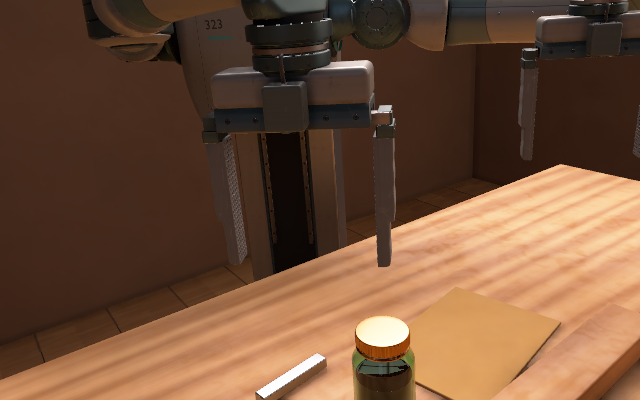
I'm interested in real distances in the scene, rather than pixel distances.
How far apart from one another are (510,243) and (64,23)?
5.776 ft

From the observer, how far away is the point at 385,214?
460 millimetres

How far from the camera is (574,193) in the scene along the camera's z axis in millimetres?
1154

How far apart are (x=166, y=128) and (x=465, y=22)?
161.8 centimetres

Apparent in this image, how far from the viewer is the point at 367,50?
276.3 cm

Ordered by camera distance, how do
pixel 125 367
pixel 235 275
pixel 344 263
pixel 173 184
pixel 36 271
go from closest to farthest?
1. pixel 125 367
2. pixel 344 263
3. pixel 36 271
4. pixel 173 184
5. pixel 235 275

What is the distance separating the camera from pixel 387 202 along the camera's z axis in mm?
455

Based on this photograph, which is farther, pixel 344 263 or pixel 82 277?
pixel 82 277

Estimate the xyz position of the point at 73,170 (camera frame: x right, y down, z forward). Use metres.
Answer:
(-0.961, -0.115, 2.092)

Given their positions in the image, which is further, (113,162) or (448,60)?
(448,60)

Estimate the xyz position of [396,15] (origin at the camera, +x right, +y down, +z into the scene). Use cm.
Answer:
(13.2, -31.7, 92.3)

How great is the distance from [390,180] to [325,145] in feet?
2.587

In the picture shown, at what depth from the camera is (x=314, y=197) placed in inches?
50.40

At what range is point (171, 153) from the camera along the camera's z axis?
230.2 centimetres

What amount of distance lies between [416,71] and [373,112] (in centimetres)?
269.0

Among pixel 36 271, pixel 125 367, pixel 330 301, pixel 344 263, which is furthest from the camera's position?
pixel 36 271

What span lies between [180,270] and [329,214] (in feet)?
4.540

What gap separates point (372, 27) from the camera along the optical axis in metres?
0.934

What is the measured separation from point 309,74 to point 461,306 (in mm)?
484

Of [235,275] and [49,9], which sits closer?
[49,9]

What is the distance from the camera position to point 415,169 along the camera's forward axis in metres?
3.190

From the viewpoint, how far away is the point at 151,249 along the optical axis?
92.95 inches

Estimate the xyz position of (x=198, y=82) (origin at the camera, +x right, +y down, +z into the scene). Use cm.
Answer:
(-23.4, -22.6, 103.5)
